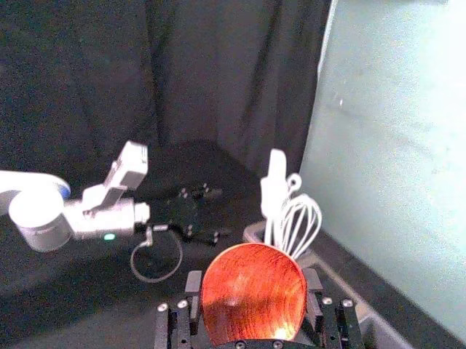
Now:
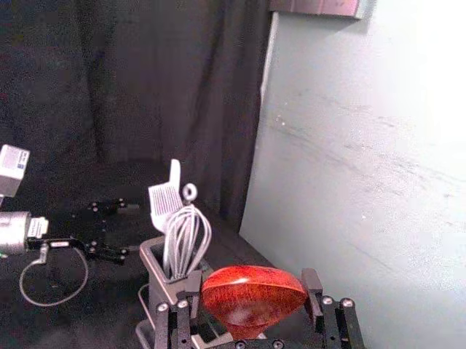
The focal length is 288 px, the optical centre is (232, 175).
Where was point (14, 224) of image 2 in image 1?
[124, 210]
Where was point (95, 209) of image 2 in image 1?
[185, 194]
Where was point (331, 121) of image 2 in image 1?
[397, 100]
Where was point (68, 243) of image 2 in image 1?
[166, 227]
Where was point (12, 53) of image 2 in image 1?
[88, 44]
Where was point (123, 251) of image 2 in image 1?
[215, 234]
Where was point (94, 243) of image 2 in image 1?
[190, 226]
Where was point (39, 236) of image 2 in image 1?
[144, 221]
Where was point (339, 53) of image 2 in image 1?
[411, 26]
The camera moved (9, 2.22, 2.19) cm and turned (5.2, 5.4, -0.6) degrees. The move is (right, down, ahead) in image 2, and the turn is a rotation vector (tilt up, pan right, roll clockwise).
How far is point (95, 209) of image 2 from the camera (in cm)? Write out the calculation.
In image 1: (185, 194)
Lens distortion: small
Without the rotation = (185, 194) rotated by (-5.2, -5.4, 0.6) degrees = (156, 221)
Parallax in x = 156 - 95 = 61 px
Pixels from centre = 156 - 232 = -76 px
Depth = (focal length * move right - pixels from centre * move ahead) / parallax = (288 * 9 - (-76) * 2.19) / 61 = (2592 - (-166.44)) / 61 = 2758.44 / 61 = 45.2 cm
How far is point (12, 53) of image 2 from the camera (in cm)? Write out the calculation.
In image 1: (88, 44)
Lens distortion: small
Without the rotation = (88, 44) rotated by (-5.2, -5.4, 0.6) degrees = (60, 67)
Parallax in x = 60 - 12 = 48 px
Pixels from centre = 60 - 232 = -172 px
Depth = (focal length * move right - pixels from centre * move ahead) / parallax = (288 * 9 - (-172) * 2.19) / 48 = (2592 - (-376.68)) / 48 = 2968.68 / 48 = 61.8 cm
